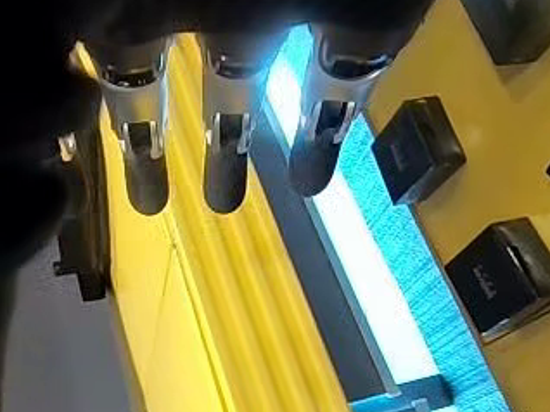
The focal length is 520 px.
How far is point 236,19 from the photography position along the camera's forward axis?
72 millimetres

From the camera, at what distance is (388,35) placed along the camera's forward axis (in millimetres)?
92

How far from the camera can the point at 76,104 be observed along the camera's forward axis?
58 mm

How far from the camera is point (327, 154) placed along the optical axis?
6.12 inches

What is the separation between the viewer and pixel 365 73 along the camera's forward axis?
124 millimetres

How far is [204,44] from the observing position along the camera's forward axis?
0.405 feet

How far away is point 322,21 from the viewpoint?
0.261ft
